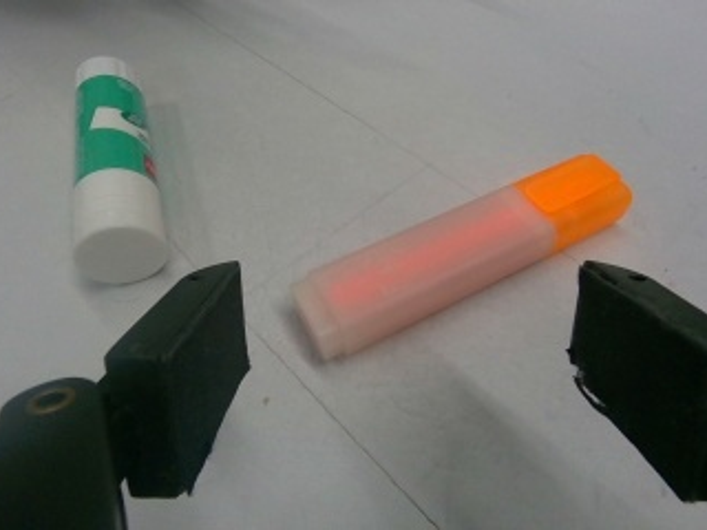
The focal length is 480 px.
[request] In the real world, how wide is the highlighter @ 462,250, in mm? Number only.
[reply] 26
